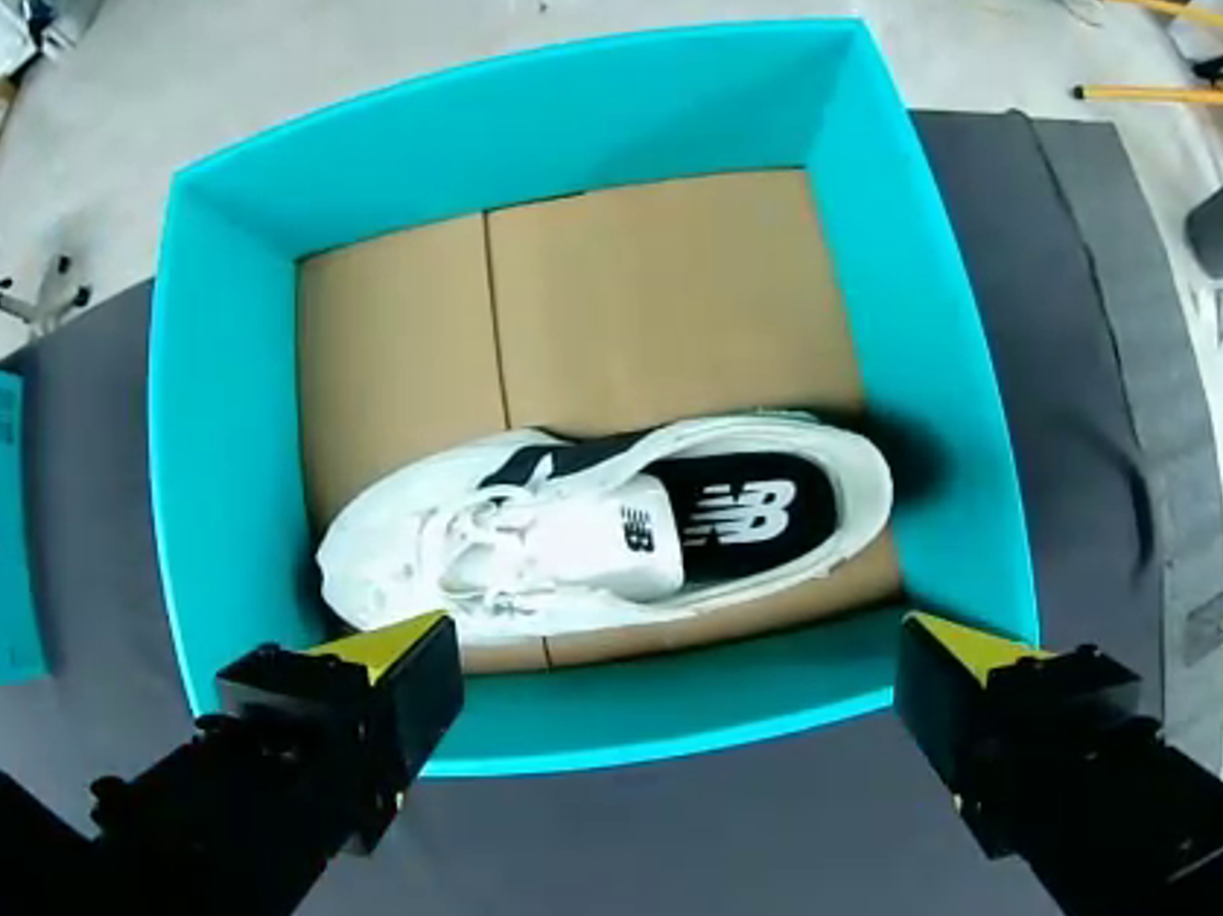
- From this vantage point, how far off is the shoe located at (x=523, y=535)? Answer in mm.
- 257 millimetres
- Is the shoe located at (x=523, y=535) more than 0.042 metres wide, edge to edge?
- yes
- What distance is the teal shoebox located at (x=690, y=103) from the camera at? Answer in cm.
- 29.6 centimetres
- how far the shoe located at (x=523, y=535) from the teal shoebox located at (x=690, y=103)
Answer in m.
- 0.230 metres
